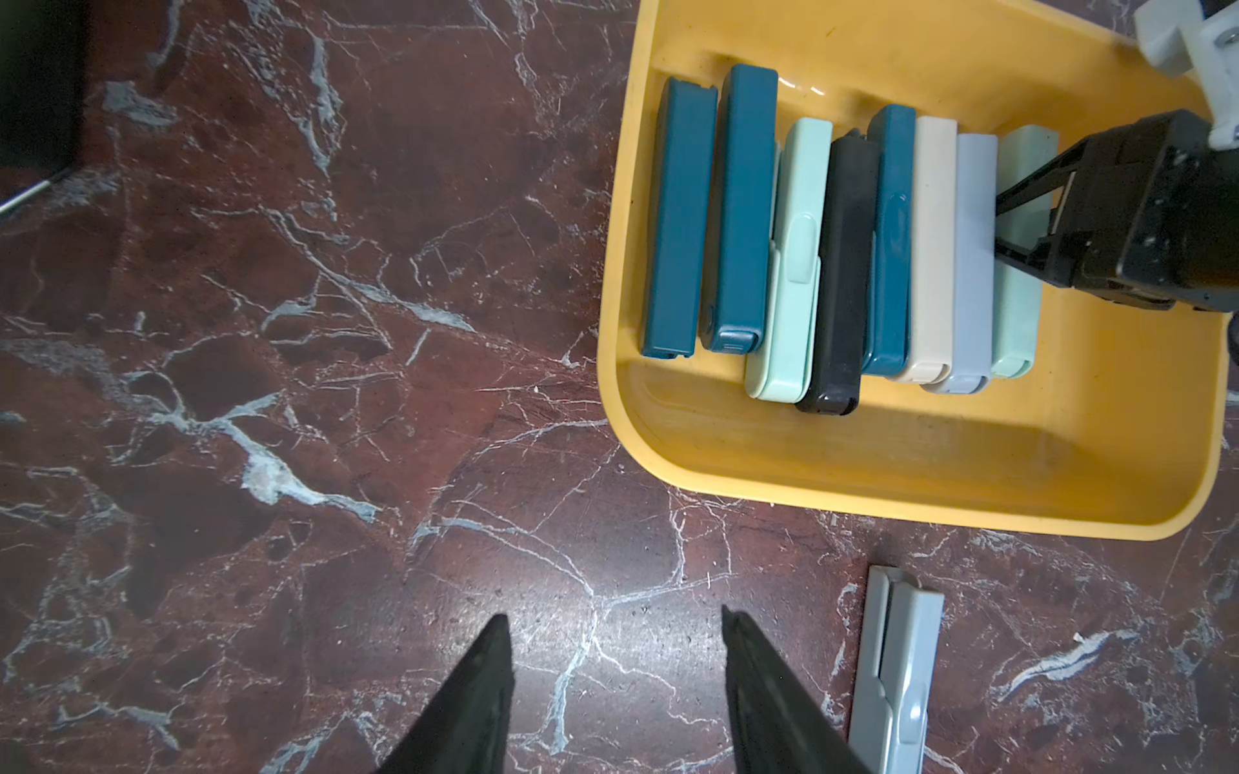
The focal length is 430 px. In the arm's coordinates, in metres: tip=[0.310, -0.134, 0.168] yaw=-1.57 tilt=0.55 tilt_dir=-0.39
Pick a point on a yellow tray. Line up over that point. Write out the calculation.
Yellow tray: pixel (1081, 449)
Spot straight below the gripper: (557, 491)
Error right in the picture: about 0.346 m
Error up in the picture: about 0.015 m
Picture right, in the arm's axes = (cos(yaw), sin(yaw)) = (cos(-1.57), sin(-1.57)) = (0.001, -1.000)
Picture up, in the arm's axes = (-sin(yaw), cos(yaw)) = (1.000, 0.001)
Move = error right * picture right + error up * picture up = 0.346 * (0.001, -1.000) + 0.015 * (1.000, 0.001) = (0.015, -0.346) m
Goal = tip + move = (0.310, -0.134) + (0.015, -0.346) = (0.325, -0.480) m
Length of the move = sqrt(0.015^2 + (-0.346)^2) = 0.346 m
Lined up to begin with (within 0.02 m)? 0.346 >= 0.02, so no
